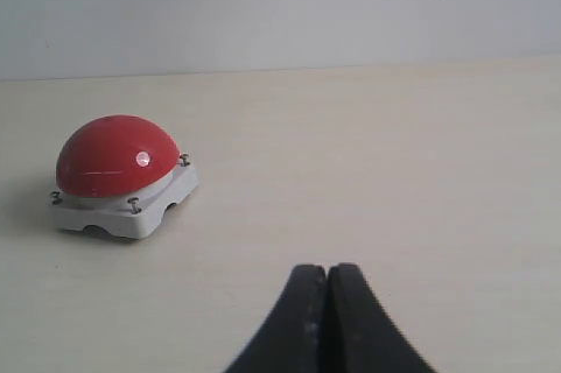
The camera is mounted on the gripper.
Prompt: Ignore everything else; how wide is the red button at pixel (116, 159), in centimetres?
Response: Looks like 10.4 cm.

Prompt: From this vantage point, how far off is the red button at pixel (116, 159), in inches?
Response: Roughly 16.4 in from the viewpoint.

